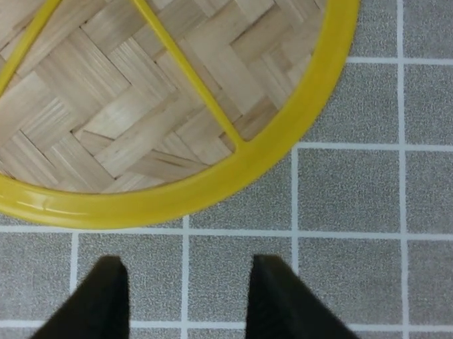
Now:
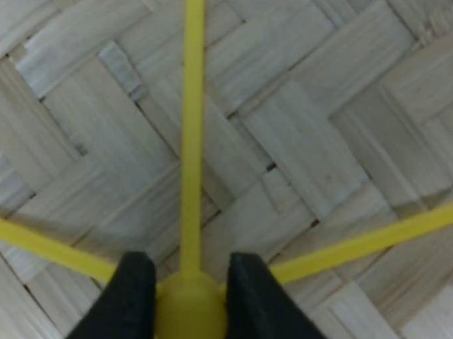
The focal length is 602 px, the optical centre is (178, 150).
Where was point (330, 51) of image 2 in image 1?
out of view
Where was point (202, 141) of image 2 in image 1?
out of view
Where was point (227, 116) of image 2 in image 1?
out of view
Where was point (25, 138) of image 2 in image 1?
out of view
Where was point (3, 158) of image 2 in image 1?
out of view
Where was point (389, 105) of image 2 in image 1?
out of view
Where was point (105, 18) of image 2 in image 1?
out of view
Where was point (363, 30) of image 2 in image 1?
out of view
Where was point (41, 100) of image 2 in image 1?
out of view
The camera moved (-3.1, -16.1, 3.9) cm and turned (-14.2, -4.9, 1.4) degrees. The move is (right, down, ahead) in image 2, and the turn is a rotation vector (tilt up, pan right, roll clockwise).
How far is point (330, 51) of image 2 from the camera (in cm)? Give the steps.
Match in image 1: out of view, so can't triangulate
Depth ≈ 14.8 cm
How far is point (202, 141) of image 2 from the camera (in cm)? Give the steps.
Match in image 1: out of view, so can't triangulate
Depth ≈ 14.6 cm
